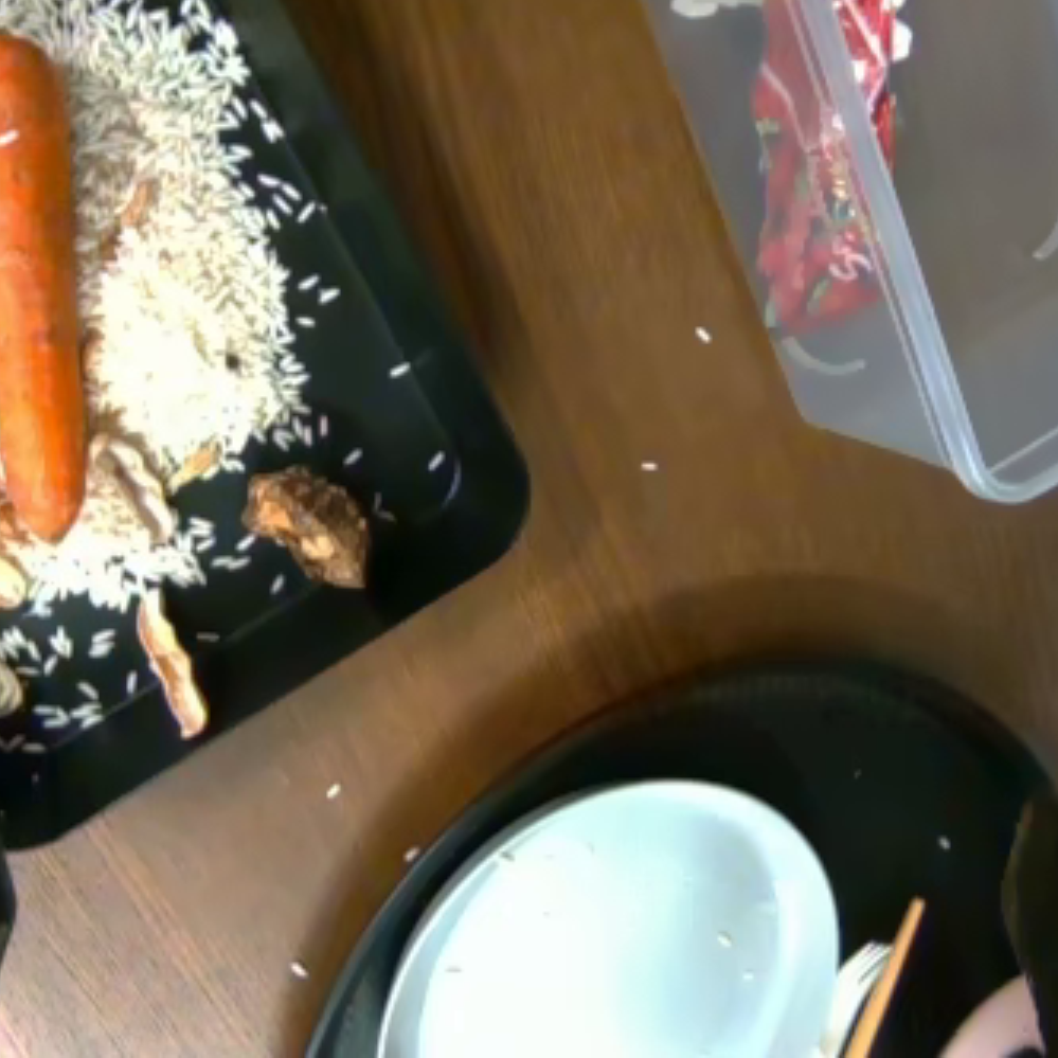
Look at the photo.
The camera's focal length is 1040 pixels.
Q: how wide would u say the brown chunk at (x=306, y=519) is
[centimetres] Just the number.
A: 2.6
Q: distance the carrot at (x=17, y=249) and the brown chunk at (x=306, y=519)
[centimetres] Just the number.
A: 10.6
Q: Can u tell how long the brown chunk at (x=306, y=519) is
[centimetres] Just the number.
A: 4.2
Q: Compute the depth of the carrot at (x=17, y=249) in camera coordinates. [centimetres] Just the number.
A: 26.2
